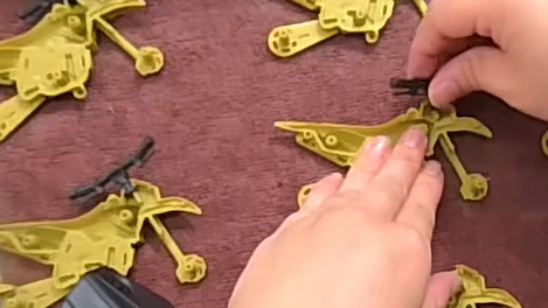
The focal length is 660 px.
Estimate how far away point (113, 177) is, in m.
0.322
